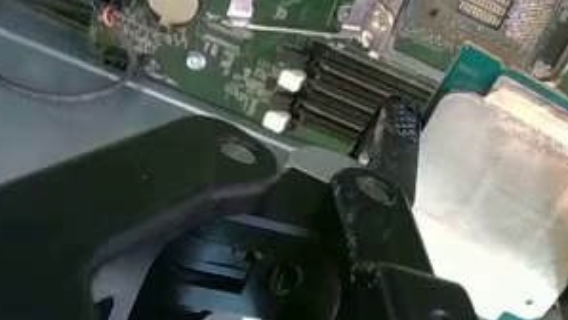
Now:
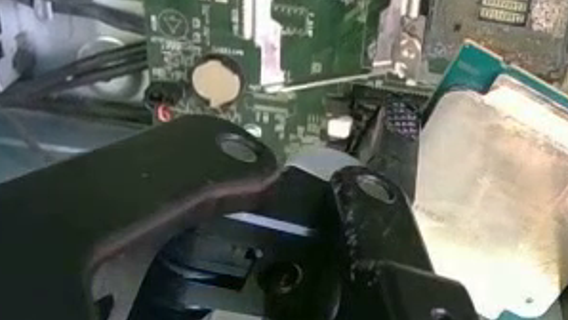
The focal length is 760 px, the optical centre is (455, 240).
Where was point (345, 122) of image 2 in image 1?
[297, 77]
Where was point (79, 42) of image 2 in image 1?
out of view
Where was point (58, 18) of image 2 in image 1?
out of view
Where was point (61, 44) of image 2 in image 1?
out of view
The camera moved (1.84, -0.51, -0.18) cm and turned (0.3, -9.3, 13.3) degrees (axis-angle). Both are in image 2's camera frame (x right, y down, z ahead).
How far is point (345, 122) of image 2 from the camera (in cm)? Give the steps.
Same point in image 1: (297, 77)
Lens distortion: small
With the camera's turn undone = (297, 77) rotated by (-0.3, 9.3, -13.3) degrees = (390, 111)
Shift in x = 390 − 345 = 45 px
Pixels from centre = 390 − 455 = -65 px
Depth = (focal length × move right − pixels from centre × move ahead) ÷ shift = (760 × 1.84 − (-65) × (-0.18)) ÷ 45 = (1398.4 − 11.7) ÷ 45 = 1386.7 ÷ 45 = 30.8 cm
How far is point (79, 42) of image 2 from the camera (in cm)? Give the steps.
Same point in image 1: out of view, so can't triangulate
Depth ≈ 32.9 cm
